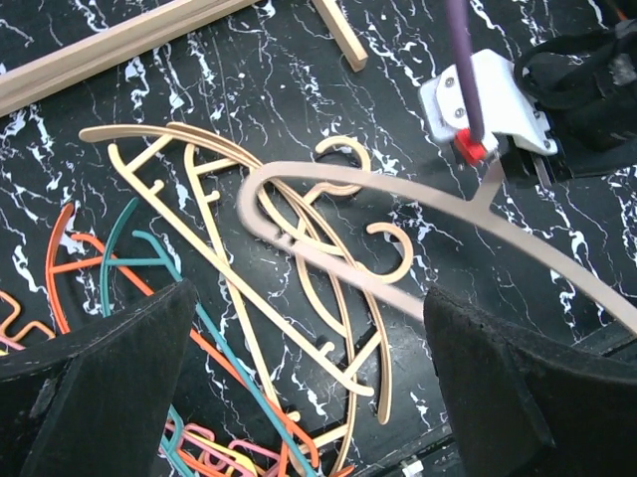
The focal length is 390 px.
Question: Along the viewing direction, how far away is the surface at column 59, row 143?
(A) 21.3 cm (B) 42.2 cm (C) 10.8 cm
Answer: (B)

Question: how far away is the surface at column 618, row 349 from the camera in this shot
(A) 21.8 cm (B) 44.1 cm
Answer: (B)

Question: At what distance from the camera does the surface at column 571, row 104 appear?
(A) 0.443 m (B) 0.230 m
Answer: (B)

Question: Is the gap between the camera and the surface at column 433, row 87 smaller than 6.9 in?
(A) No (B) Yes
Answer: (A)

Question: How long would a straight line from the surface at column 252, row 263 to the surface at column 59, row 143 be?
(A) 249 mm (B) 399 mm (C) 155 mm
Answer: (A)

